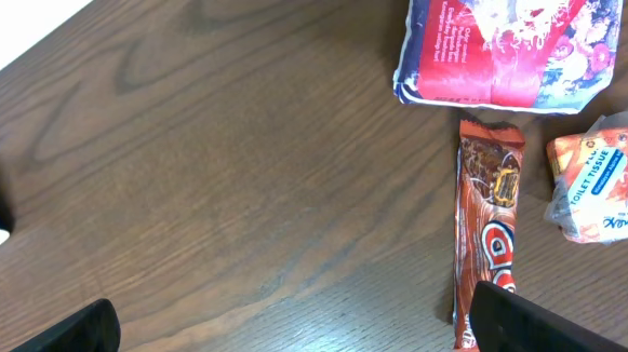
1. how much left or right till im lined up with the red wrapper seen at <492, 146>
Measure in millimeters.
Right: 158 mm
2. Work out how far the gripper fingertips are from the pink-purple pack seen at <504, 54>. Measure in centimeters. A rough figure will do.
22 cm
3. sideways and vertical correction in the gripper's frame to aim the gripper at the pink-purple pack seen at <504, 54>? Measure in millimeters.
Right: 139 mm, up: 60 mm
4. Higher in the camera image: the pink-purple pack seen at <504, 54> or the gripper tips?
The pink-purple pack seen at <504, 54>
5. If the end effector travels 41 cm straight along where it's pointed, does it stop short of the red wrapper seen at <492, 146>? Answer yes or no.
No
